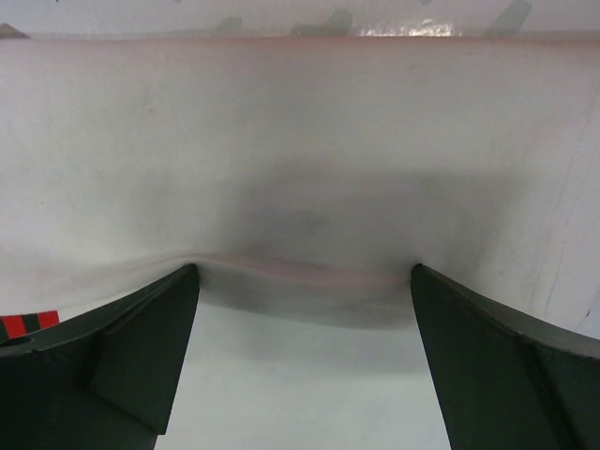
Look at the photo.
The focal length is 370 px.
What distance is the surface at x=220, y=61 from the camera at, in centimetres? It's 12 centimetres away.
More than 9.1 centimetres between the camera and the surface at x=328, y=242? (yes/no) yes
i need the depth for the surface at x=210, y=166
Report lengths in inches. Somewhere near 5 inches.
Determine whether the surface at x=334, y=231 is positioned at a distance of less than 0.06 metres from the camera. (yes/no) no
